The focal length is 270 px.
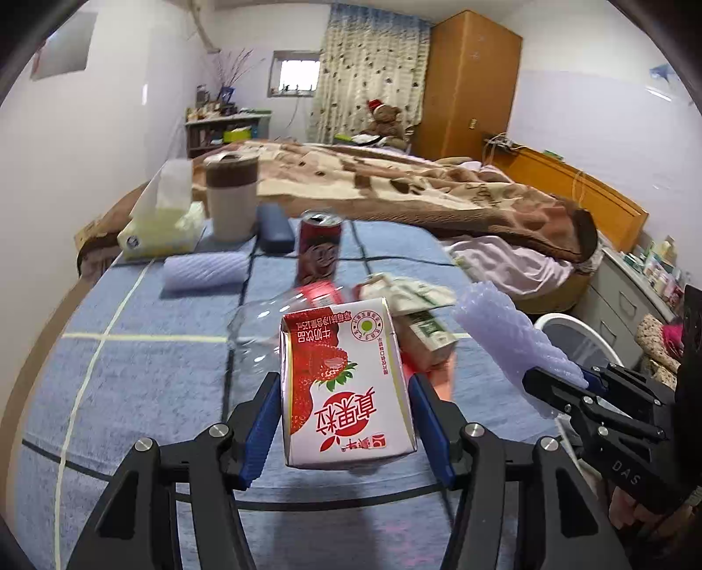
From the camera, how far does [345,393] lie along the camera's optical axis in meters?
0.100

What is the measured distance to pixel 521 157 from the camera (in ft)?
4.602

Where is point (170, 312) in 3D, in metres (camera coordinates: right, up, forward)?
(-0.201, -0.006, 0.258)

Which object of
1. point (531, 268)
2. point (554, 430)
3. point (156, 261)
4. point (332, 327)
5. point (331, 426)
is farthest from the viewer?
point (531, 268)

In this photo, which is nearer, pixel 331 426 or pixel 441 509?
pixel 331 426

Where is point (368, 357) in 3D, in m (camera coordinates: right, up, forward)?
(0.008, -0.020, 0.107)

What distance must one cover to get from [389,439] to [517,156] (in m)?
2.156

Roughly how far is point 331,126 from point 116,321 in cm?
260.8

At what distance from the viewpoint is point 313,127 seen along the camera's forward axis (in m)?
2.168

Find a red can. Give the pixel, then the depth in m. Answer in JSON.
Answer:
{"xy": [321, 247], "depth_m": 0.293}

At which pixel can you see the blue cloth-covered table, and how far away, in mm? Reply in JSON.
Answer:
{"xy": [144, 377], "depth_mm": 192}

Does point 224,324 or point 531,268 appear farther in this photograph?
point 531,268

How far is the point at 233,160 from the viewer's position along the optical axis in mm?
312

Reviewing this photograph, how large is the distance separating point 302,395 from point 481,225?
28.48 inches

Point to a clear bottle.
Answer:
(258,324)

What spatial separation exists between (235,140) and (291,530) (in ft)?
8.117

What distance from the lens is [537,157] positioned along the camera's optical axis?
1.259 metres

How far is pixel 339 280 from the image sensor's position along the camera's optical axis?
34.3cm

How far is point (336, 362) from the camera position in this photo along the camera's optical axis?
0.108 m

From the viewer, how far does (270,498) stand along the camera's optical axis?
145 mm

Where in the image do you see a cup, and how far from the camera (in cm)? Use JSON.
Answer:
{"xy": [231, 198], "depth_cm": 34.1}
